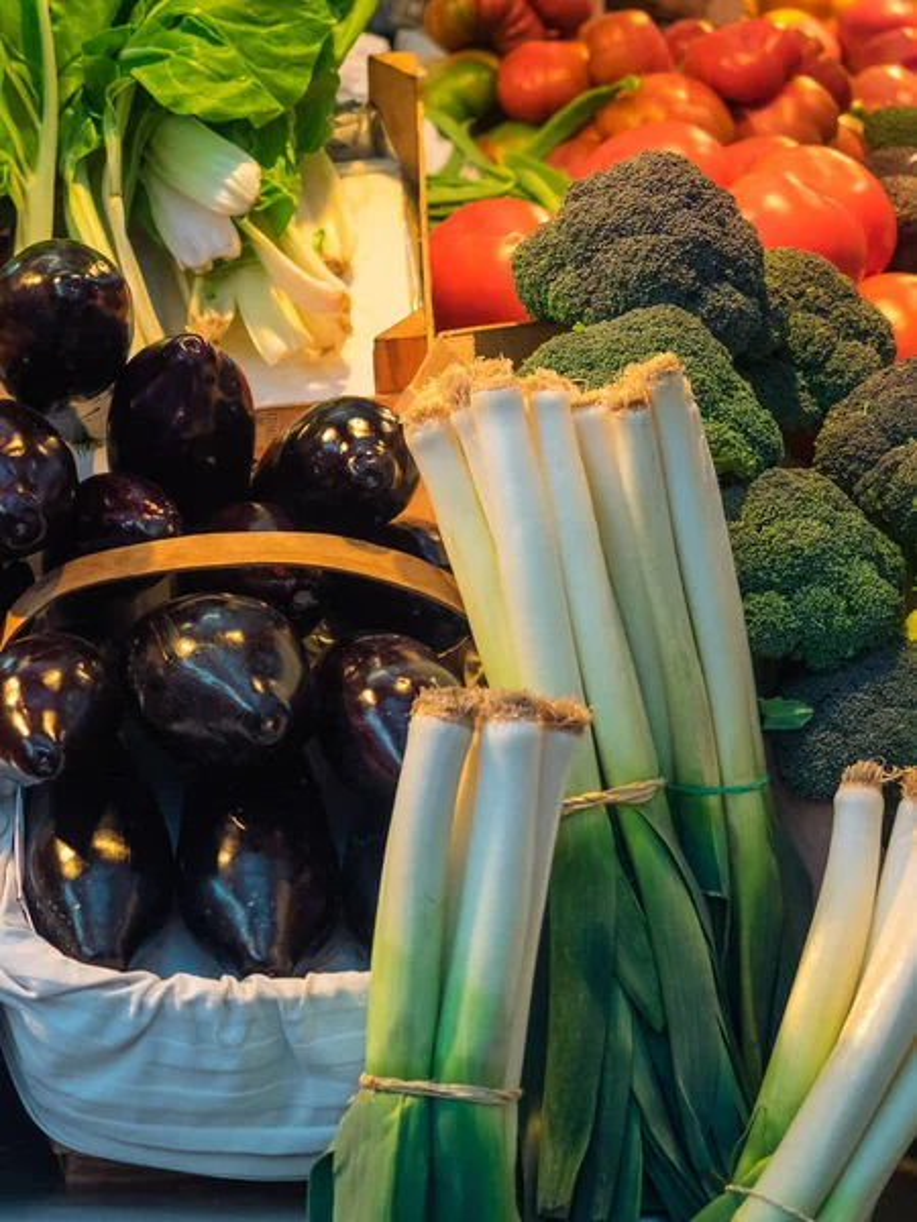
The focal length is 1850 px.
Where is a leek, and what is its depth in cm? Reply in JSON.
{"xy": [822, 966], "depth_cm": 98.1}
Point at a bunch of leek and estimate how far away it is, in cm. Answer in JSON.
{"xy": [657, 711], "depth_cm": 106.3}
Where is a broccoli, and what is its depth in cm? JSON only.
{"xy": [702, 365], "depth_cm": 121.2}
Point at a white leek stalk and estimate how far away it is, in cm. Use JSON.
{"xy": [671, 638], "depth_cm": 105.6}
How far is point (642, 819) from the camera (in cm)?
103.0
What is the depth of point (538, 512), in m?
1.023
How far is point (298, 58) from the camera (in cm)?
163.2
